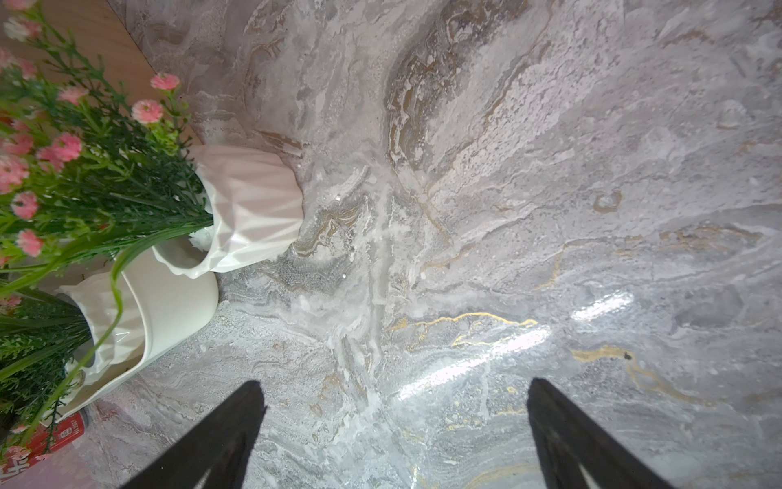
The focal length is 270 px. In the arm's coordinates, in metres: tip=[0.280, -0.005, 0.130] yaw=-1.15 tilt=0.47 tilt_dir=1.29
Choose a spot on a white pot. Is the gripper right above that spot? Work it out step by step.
White pot: pixel (253, 192)
Going straight down, the gripper lands at: (451, 285)
Error right in the image ≈ -0.133 m
Error up in the image ≈ 0.063 m
Image right, in the arm's axes = (cos(yaw), sin(yaw)) = (cos(-1.15), sin(-1.15)) = (0.408, -0.913)
Image up, in the arm's axes = (-sin(yaw), cos(yaw)) = (0.913, 0.408)
Move = error right × image right + error up × image up = -0.133 × (0.408, -0.913) + 0.063 × (0.913, 0.408) = (0.003, 0.147) m
Target = tip + move = (0.280, -0.005) + (0.003, 0.147) = (0.283, 0.142) m
Distance to move = √(0.003² + 0.147²) = 0.147 m
Lined up (within 0.02 m)? 0.147 ≥ 0.02, so no
